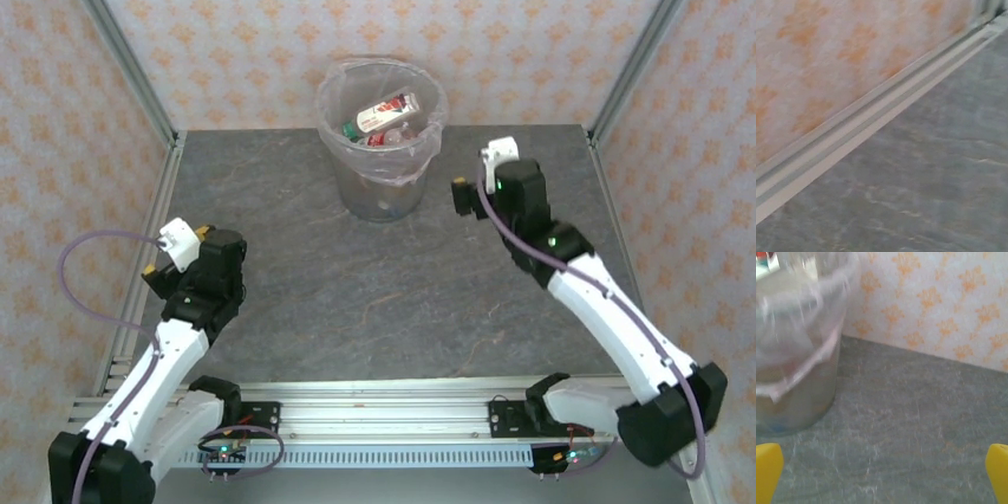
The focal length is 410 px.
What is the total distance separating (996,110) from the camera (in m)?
0.435

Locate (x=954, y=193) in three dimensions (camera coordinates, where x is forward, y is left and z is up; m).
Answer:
(0.360, -0.060, -0.057)

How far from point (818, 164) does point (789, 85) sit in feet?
0.289

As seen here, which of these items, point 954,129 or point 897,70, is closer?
point 954,129

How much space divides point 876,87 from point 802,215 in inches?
9.00

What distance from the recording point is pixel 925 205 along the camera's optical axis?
1.147 ft

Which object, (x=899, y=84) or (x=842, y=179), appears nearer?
(x=842, y=179)

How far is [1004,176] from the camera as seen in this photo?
37.7 cm

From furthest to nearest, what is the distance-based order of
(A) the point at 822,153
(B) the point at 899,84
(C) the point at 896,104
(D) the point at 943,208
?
(B) the point at 899,84 > (C) the point at 896,104 > (A) the point at 822,153 > (D) the point at 943,208

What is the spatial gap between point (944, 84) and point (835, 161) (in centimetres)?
15.9

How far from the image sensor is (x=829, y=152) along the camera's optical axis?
15.66 inches

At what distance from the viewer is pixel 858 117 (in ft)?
1.453

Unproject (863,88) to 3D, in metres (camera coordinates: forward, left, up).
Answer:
(0.511, 0.024, 0.047)

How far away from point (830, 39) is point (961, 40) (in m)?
0.217

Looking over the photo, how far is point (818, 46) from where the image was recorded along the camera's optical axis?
408 millimetres

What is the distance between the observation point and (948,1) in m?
0.557

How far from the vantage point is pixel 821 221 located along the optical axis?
1.094ft

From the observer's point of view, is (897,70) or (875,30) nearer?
(875,30)

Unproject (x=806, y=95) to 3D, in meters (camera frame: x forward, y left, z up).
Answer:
(0.433, 0.082, 0.033)

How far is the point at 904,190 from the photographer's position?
1.179 ft

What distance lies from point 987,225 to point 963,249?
31 mm

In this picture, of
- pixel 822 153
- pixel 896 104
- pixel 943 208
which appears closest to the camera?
pixel 943 208

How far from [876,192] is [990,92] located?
0.593 ft
